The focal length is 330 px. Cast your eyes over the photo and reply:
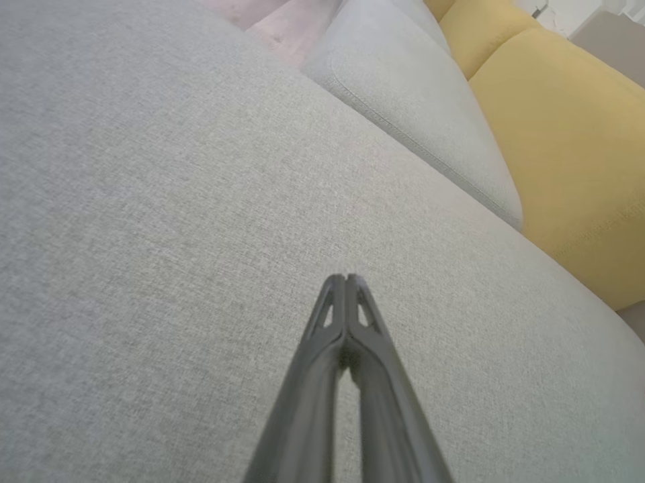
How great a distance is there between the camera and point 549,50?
1.04m

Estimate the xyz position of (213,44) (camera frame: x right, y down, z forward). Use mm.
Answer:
(-104, -189, 326)

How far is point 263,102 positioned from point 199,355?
0.23 metres

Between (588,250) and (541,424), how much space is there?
559mm

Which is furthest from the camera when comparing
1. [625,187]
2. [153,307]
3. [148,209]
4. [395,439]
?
[625,187]

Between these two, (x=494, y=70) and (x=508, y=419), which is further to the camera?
(x=494, y=70)

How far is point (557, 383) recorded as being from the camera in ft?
0.92

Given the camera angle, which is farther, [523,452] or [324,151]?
[324,151]

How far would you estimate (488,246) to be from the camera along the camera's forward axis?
0.37 m

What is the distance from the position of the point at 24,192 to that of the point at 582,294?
2.144ft

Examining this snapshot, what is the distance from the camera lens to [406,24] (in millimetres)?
1158

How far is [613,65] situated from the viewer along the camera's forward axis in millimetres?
1161

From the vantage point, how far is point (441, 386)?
21.3cm

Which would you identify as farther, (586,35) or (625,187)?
(586,35)

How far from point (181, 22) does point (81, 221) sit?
0.26m

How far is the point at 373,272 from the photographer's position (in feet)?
0.78

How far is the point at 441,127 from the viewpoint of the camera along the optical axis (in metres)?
0.65

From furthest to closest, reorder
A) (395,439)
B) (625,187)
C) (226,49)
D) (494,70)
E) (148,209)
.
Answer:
(494,70)
(625,187)
(226,49)
(148,209)
(395,439)

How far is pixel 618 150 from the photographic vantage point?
2.083 feet

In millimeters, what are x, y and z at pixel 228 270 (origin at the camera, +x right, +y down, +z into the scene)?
(-51, 16, 182)

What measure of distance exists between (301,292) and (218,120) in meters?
0.15

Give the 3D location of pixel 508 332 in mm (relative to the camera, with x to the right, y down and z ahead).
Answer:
(169, 83, 283)

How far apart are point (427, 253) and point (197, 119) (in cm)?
21.1
